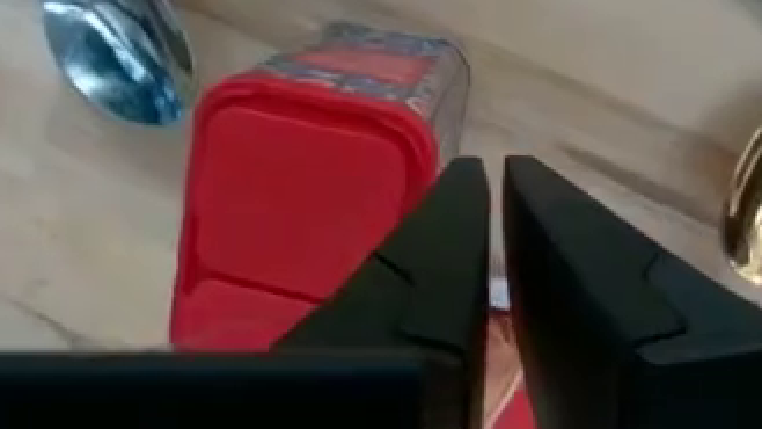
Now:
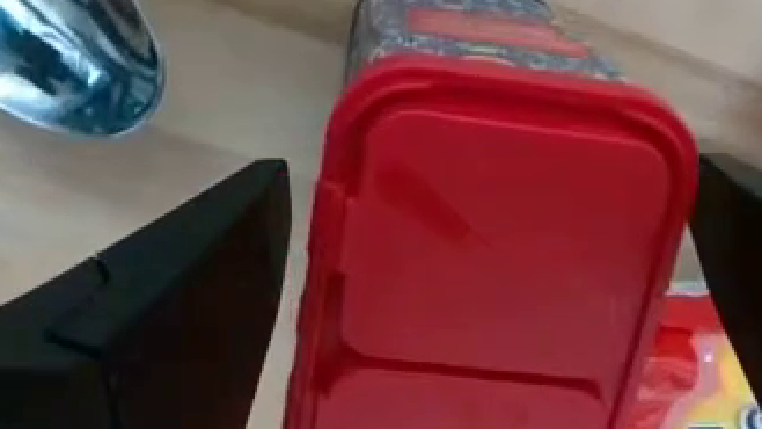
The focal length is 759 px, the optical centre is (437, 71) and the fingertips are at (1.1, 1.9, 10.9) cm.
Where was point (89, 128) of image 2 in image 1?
[140, 116]
